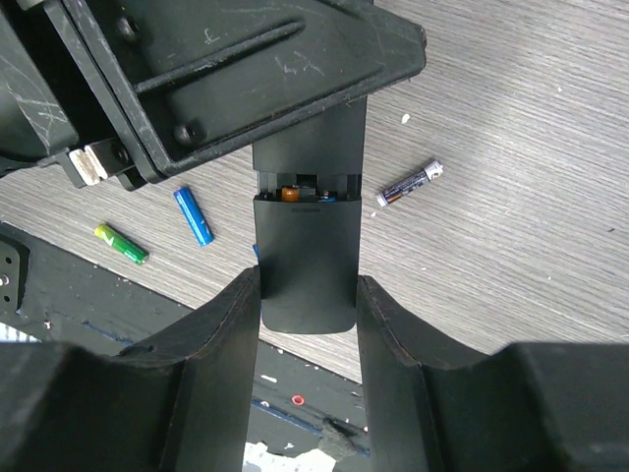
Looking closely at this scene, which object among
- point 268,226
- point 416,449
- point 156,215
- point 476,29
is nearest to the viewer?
point 416,449

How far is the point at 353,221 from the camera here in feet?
0.45

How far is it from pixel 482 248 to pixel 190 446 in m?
0.22

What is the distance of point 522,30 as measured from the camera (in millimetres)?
200

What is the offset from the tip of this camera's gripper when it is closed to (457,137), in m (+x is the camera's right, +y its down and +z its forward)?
(0.085, -0.075, 0.074)

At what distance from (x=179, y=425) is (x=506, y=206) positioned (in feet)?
0.73

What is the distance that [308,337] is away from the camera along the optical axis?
0.954 feet

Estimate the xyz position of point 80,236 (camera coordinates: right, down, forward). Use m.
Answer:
(-0.189, 0.001, 0.306)

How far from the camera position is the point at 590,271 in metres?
0.23

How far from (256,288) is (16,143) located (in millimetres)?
87

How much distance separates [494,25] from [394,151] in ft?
0.27

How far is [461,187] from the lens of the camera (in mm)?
232

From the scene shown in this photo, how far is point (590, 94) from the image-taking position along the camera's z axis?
203 mm

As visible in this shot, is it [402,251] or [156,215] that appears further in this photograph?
[156,215]

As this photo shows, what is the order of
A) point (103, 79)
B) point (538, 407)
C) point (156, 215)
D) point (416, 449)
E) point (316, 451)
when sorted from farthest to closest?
1. point (316, 451)
2. point (156, 215)
3. point (103, 79)
4. point (416, 449)
5. point (538, 407)

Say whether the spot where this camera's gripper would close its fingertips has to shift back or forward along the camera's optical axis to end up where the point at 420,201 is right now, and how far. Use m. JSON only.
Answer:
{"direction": "forward", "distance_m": 0.091}

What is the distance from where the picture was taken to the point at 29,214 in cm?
31.0

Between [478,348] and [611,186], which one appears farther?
[478,348]

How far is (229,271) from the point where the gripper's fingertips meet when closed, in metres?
0.15

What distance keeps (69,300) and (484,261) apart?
332mm

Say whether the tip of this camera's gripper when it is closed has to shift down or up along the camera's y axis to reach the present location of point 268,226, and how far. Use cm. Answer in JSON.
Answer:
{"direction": "up", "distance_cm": 2.1}

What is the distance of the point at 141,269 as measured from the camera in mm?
304

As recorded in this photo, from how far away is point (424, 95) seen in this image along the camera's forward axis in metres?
0.22

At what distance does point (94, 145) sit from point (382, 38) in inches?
3.20

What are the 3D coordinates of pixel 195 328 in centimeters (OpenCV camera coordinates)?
(-2.8, 2.2, 9.0)

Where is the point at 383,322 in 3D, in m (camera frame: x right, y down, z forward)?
(0.017, 0.021, 0.096)

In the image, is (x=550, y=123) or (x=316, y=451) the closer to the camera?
(x=550, y=123)
